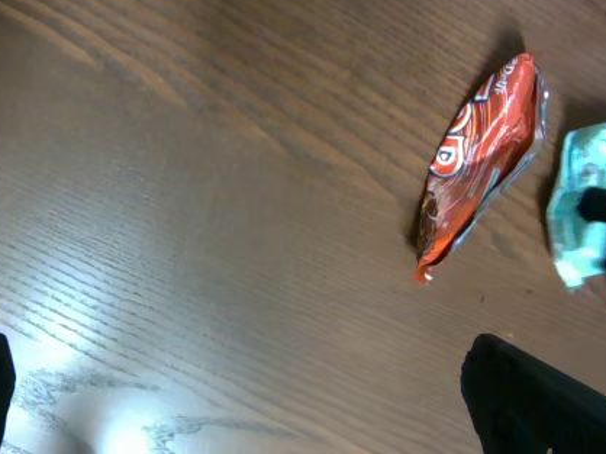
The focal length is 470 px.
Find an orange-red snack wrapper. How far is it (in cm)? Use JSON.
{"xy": [496, 135], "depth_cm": 31.3}
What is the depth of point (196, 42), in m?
0.308
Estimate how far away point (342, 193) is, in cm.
32.9
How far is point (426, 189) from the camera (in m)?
0.334
